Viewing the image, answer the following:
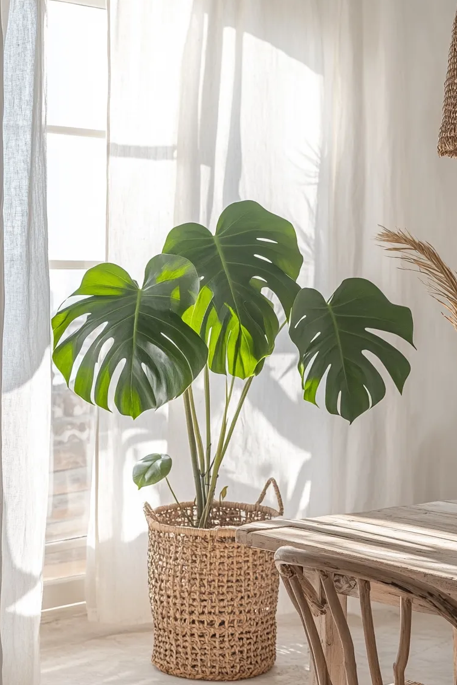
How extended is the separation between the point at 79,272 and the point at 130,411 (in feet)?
3.96

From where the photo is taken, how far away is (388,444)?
3.52 m

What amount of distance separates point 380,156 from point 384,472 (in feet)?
3.85

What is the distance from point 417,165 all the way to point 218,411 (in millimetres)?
1198

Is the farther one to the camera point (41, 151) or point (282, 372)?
point (282, 372)

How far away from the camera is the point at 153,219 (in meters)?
3.10

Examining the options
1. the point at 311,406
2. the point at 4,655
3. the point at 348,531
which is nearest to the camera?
the point at 348,531

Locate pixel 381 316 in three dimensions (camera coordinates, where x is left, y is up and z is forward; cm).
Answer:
(-42, 7, 258)

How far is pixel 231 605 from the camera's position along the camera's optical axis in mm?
2719

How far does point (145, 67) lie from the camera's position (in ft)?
10.1

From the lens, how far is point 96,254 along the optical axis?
11.0 ft

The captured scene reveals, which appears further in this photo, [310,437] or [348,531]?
[310,437]

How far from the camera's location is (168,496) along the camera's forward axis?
10.4ft

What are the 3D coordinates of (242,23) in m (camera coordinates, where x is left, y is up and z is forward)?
(-0.05, 1.09, 3.22)

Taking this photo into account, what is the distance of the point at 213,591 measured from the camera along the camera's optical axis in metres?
2.70

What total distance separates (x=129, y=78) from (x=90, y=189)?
1.47ft

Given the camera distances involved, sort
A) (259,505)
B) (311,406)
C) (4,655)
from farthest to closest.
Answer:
1. (311,406)
2. (259,505)
3. (4,655)

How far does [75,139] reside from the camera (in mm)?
3282

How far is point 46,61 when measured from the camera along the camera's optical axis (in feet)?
10.3

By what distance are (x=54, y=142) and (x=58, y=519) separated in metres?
1.30

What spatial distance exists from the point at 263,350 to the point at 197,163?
36.7 inches

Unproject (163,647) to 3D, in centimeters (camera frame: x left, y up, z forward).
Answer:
(19, -90, 280)

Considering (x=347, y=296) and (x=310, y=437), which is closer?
(x=347, y=296)
